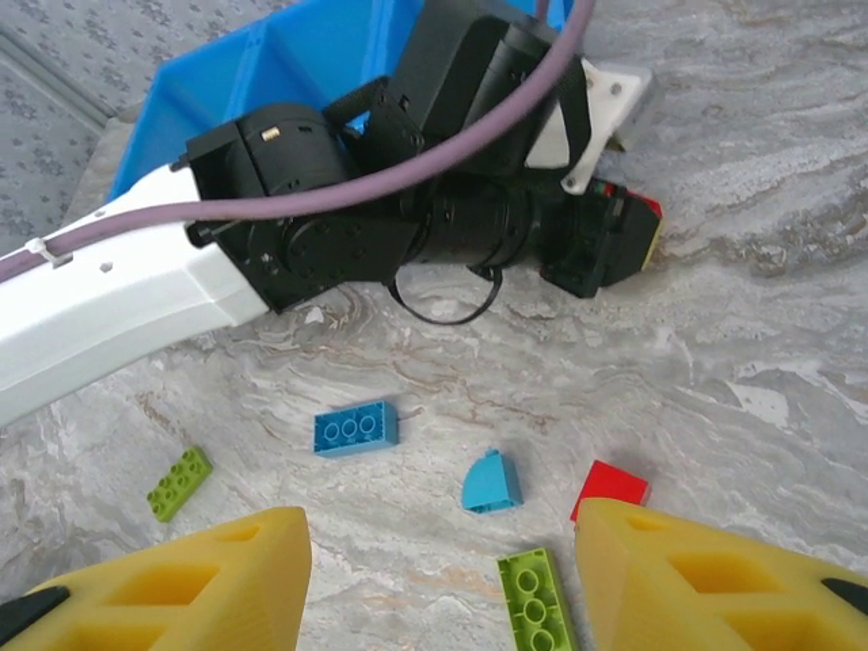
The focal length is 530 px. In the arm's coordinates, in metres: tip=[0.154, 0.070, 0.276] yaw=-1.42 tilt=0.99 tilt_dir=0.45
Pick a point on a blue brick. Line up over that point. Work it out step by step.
Blue brick: at (366, 427)
Spot straight below the gripper: (628, 576)
Error right in the image ≈ -0.171 m
Error up in the image ≈ 0.108 m
Image right, in the arm's axes = (cos(yaw), sin(yaw)) = (cos(-1.42), sin(-1.42)) = (0.150, -0.989)
Image up, in the arm's axes = (-sin(yaw), cos(yaw)) = (0.989, 0.150)
Move = error right · image right + error up · image up = -0.171 · (0.150, -0.989) + 0.108 · (0.989, 0.150) = (0.081, 0.185) m
New position = tip + move = (0.154, 0.070) + (0.081, 0.185) = (0.235, 0.255) m
Distance to move = √(0.081² + 0.185²) = 0.202 m
Lined up before moving (within 0.02 m)? 0.202 ≥ 0.02, so no
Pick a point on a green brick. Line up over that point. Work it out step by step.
Green brick: at (191, 468)
Spot straight below the gripper: (628, 576)
Error right in the image ≈ -0.354 m
Error up in the image ≈ 0.097 m
Image right, in the arm's axes = (cos(yaw), sin(yaw)) = (cos(-1.42), sin(-1.42)) = (0.150, -0.989)
Image up, in the arm's axes = (-sin(yaw), cos(yaw)) = (0.989, 0.150)
Move = error right · image right + error up · image up = -0.354 · (0.150, -0.989) + 0.097 · (0.989, 0.150) = (0.043, 0.365) m
New position = tip + move = (0.154, 0.070) + (0.043, 0.365) = (0.197, 0.435) m
Distance to move = √(0.043² + 0.365²) = 0.368 m
Lined up before moving (within 0.02 m)? 0.368 ≥ 0.02, so no
